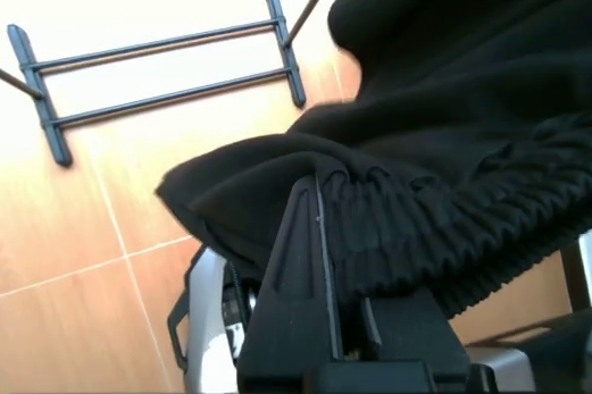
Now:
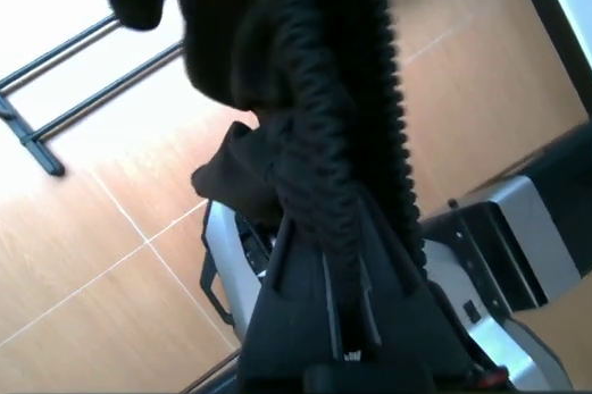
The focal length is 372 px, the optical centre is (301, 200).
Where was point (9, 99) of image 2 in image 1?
[45, 80]
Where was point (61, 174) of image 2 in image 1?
[67, 165]
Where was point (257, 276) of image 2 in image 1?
[225, 328]
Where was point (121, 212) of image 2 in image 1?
[111, 220]
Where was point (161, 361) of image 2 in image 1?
[94, 381]
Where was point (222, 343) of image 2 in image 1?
[162, 381]
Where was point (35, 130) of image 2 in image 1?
[60, 117]
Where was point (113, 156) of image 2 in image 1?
[124, 164]
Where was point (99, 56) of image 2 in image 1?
[147, 70]
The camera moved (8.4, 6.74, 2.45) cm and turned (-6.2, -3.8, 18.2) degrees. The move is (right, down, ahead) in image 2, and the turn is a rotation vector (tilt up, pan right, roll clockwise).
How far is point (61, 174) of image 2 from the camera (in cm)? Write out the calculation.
In image 1: (67, 165)
Lens distortion: small
Corrected for the turn = (67, 165) rotated by (6.2, 3.8, -18.2) degrees = (93, 196)
Shift in x = 93 − 61 = 32 px
Pixels from centre = 93 − 301 = -208 px
Depth = (focal length × move right − pixels from centre × move ahead) ÷ shift = (372 × 8.4 − (-208) × 2.45) ÷ 32 = (3124.8 − (-509.6)) ÷ 32 = 3634.4 ÷ 32 = 113.6 cm
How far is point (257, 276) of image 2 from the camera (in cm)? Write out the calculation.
In image 1: (225, 328)
Lens distortion: small
Corrected for the turn = (225, 328) rotated by (6.2, 3.8, -18.2) degrees = (288, 297)
Shift in x = 288 − 257 = 31 px
Pixels from centre = 288 − 301 = -13 px
Depth = (focal length × move right − pixels from centre × move ahead) ÷ shift = (372 × 8.4 − (-13) × 2.45) ÷ 31 = (3124.8 − (-31.85)) ÷ 31 = 3156.65 ÷ 31 = 101.8 cm
